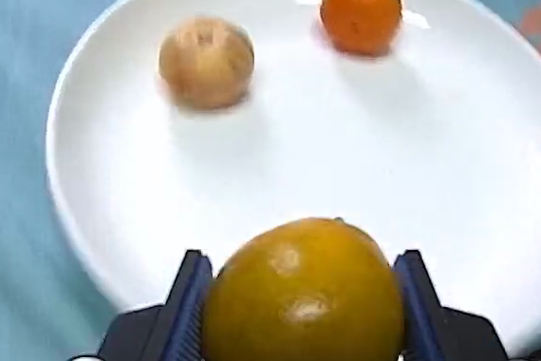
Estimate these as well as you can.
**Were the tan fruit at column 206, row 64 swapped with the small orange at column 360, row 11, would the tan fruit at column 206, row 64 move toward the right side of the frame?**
Yes

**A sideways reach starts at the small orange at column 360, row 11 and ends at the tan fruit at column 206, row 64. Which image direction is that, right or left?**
Left

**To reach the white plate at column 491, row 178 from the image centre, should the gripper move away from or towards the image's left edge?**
Away from

